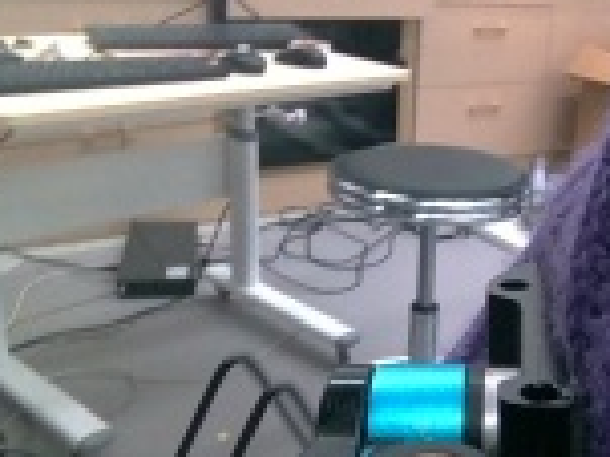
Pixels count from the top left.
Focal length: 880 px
farther-by point (506, 42) vs point (18, 430) = 1.34 m
lens-to-point (511, 6) distance = 3.07 m
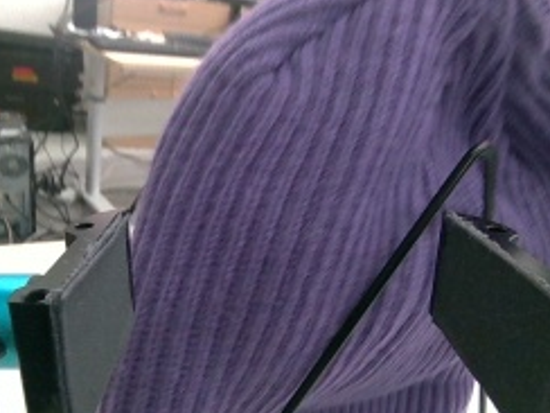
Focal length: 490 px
farther-by point (34, 16) vs point (255, 337) = 2.50 m
lens-to-point (170, 21) distance = 2.41 m
